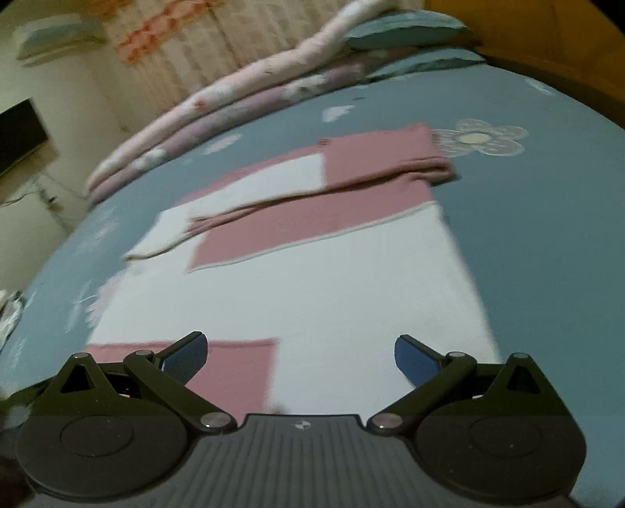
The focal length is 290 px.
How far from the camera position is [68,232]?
1.57 m

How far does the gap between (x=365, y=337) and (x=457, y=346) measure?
2.33 inches

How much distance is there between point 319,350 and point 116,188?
1.50 metres

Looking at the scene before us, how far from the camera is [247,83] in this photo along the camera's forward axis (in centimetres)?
90.1

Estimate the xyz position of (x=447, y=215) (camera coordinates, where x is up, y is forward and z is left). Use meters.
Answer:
(0.047, 0.232, -0.128)

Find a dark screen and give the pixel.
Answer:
[18,133]

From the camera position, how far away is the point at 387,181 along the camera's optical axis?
29.1cm

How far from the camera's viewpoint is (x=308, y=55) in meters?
0.79

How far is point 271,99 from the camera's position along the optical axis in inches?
36.04

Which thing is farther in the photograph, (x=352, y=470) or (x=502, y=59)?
(x=502, y=59)

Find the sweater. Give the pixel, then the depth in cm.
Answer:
(313,281), 23.5 cm

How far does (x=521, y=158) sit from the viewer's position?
0.25m

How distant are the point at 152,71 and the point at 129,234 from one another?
2489mm

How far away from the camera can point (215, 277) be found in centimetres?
29.6

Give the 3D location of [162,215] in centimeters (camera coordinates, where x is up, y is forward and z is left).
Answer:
(10.4, 51.7, 27.5)

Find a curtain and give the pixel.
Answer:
(188,51)

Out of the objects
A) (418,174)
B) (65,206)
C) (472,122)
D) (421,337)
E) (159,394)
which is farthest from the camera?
(65,206)

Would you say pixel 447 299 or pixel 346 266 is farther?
pixel 346 266

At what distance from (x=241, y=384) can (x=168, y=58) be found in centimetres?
287.5

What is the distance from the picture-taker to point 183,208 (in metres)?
0.49
